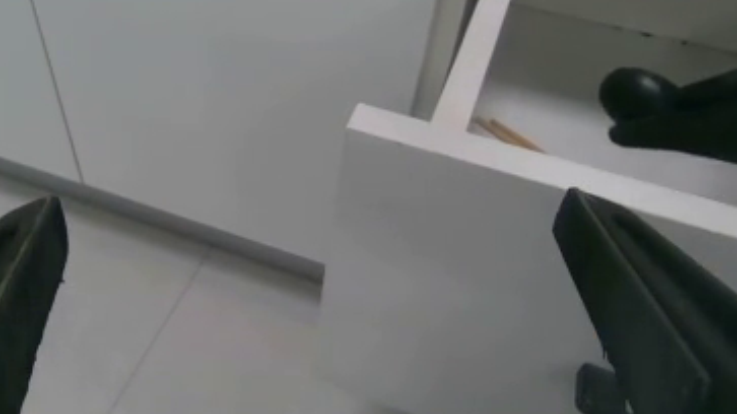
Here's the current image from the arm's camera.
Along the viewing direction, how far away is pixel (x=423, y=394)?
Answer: Seen from the camera, pixel (x=423, y=394) lies at a depth of 397 mm.
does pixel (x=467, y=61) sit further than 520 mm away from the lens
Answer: no
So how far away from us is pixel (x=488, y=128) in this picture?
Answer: By my estimate, pixel (x=488, y=128) is 555 mm from the camera.
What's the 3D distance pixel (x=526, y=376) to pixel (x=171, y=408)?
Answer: The 3D distance between pixel (x=526, y=376) and pixel (x=171, y=408) comes to 499 mm.
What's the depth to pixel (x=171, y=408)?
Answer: The range from the camera to pixel (x=171, y=408) is 727 mm.
